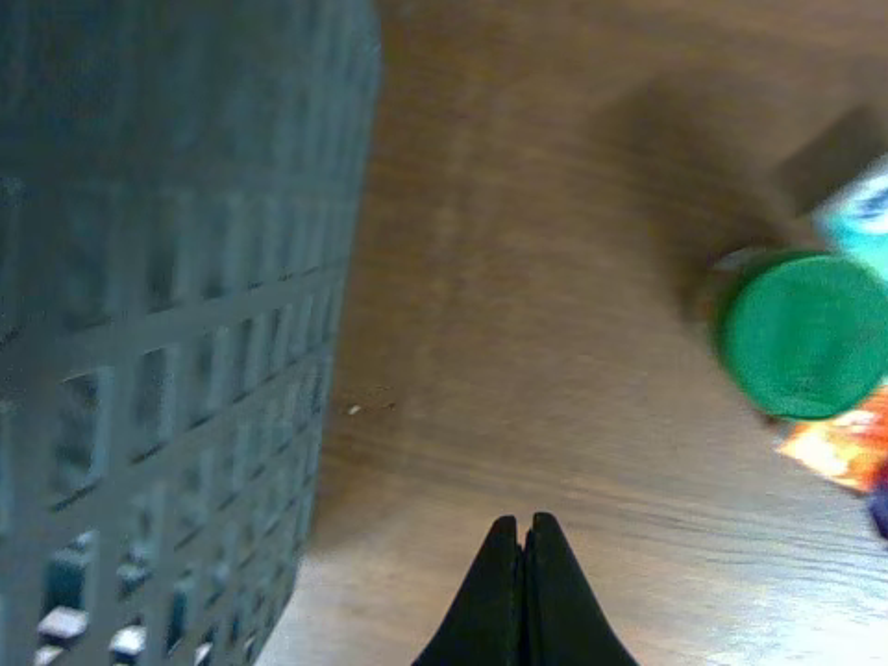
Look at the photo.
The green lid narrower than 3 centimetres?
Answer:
No
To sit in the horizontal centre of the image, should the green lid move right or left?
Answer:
Left
